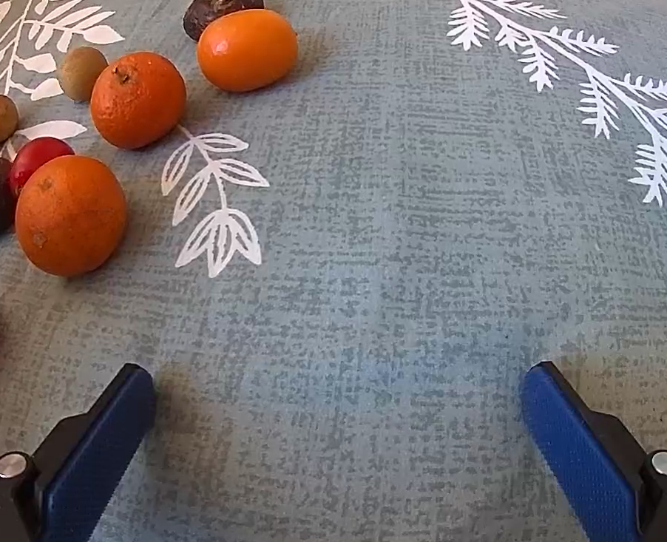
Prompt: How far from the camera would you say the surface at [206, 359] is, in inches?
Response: 4.7 in.

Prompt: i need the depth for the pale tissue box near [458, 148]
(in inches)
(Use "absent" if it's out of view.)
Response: absent

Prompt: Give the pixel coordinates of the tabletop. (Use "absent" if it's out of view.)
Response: [376, 217]

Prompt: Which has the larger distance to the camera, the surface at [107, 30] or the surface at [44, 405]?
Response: The surface at [107, 30].

